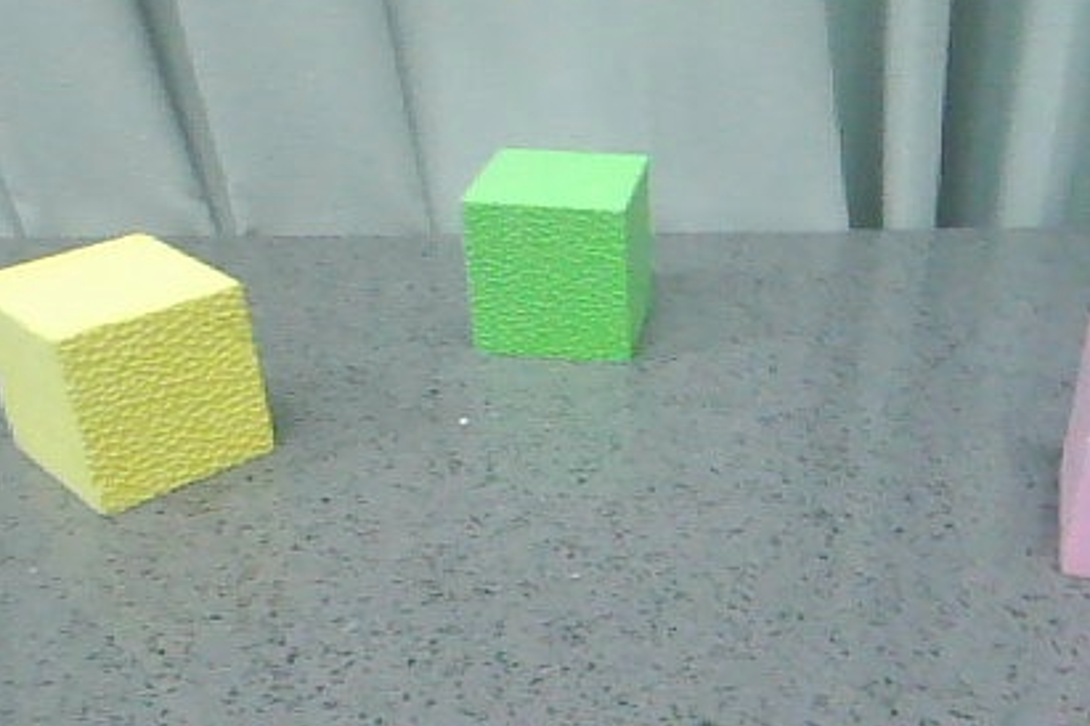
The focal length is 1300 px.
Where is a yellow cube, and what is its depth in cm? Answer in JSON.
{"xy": [120, 348], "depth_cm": 38.4}
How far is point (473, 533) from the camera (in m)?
0.395
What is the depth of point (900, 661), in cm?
34.5
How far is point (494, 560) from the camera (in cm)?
38.4
